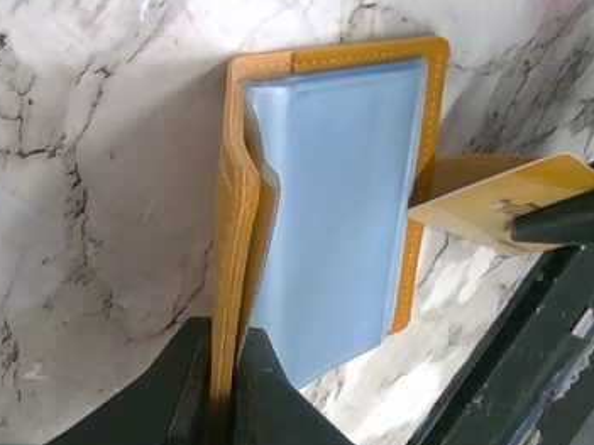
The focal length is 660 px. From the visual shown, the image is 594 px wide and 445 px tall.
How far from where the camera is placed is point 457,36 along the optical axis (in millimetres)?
215

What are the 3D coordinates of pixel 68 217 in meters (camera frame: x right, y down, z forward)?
(-0.054, -0.001, 0.153)

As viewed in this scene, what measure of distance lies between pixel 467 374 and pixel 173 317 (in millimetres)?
166

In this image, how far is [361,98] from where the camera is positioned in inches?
7.28

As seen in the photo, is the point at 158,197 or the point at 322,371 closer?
the point at 158,197

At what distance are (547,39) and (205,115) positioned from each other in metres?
0.141

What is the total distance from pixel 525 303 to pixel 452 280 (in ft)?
0.223

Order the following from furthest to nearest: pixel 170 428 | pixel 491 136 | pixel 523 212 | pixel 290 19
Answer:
pixel 491 136 > pixel 523 212 > pixel 290 19 > pixel 170 428

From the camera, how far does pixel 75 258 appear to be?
0.158 metres

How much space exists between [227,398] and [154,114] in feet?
0.276

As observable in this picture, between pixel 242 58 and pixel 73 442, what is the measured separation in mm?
111

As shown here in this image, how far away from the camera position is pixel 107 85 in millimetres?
148

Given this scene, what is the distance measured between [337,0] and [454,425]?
211 mm

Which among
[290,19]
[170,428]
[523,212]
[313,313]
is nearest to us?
[170,428]

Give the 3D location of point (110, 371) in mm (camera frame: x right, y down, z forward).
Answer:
(-51, 40, 175)

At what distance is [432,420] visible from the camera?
0.965ft

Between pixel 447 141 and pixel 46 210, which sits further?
pixel 447 141

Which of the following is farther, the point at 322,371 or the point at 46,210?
the point at 322,371

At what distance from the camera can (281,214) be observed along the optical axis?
17.6cm

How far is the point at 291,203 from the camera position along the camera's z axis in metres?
0.178

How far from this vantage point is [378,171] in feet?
0.654

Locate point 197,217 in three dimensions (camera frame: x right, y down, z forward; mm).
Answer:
(-27, -1, 176)

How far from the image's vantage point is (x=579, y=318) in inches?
13.68
